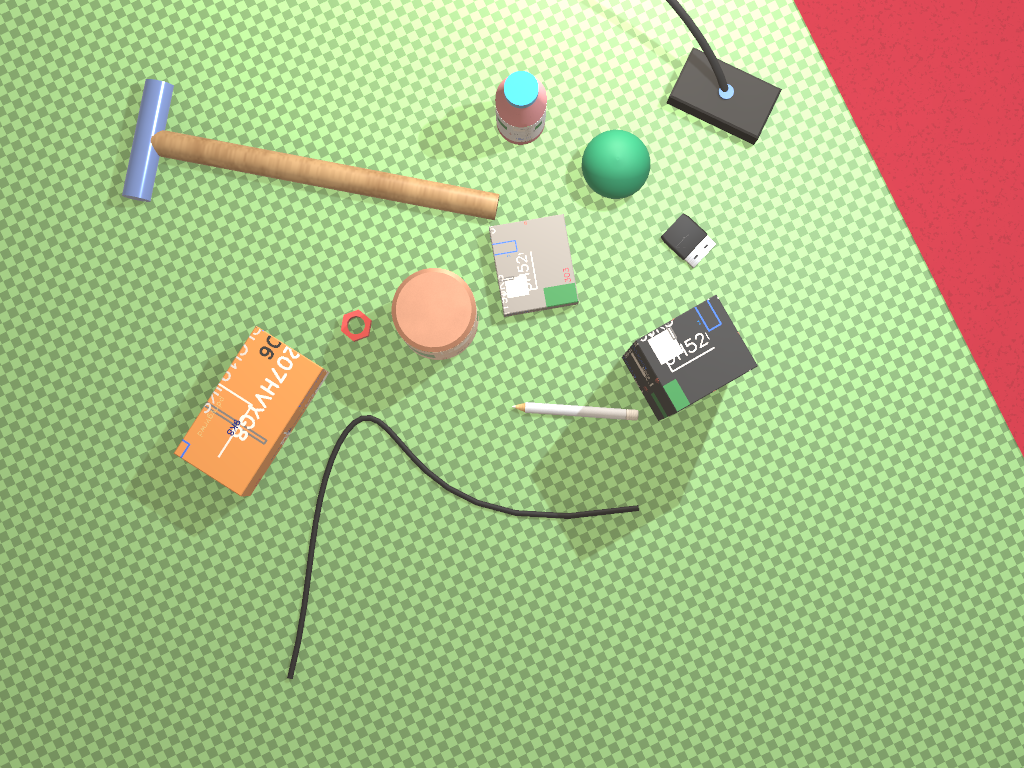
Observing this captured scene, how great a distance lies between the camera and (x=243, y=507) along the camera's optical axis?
5.809ft

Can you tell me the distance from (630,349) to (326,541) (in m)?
0.345

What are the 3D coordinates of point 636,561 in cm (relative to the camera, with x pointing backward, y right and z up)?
(-176.7, 11.5, -16.4)

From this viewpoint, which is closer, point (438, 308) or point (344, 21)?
point (438, 308)

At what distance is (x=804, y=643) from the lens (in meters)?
1.763

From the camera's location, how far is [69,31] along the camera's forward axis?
5.888 ft

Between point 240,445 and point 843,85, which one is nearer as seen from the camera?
point 240,445

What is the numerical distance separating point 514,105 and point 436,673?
1.718 feet

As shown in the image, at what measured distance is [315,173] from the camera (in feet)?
5.779

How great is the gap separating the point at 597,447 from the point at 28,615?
54.7 cm

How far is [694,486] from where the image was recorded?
1.771 metres

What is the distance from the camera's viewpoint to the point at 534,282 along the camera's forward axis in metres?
1.756

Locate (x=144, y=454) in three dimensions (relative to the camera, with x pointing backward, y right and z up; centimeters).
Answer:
(-177.3, -34.0, -6.5)

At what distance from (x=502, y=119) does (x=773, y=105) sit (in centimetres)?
25.5

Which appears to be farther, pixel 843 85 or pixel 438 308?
pixel 843 85

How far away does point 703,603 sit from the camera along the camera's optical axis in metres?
1.765

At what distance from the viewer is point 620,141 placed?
5.672 feet
